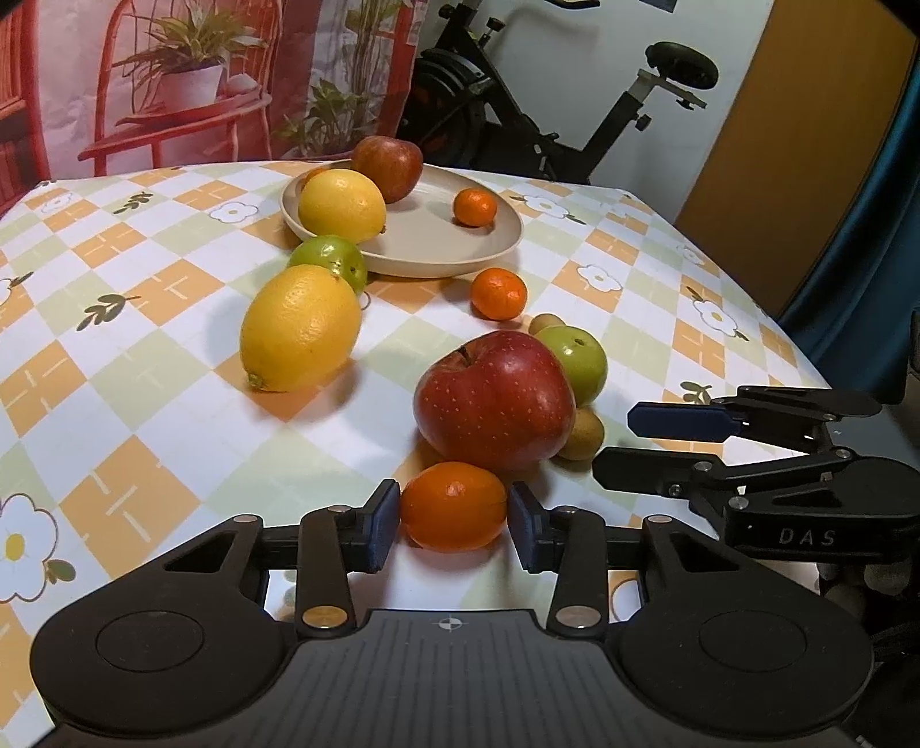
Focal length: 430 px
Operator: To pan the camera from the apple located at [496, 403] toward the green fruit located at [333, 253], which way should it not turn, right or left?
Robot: Right
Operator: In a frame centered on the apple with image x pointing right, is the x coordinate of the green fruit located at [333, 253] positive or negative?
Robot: Negative
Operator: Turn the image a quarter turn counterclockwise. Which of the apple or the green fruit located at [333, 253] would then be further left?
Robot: The green fruit
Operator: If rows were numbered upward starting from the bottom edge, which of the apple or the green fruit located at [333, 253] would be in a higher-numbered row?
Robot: The green fruit
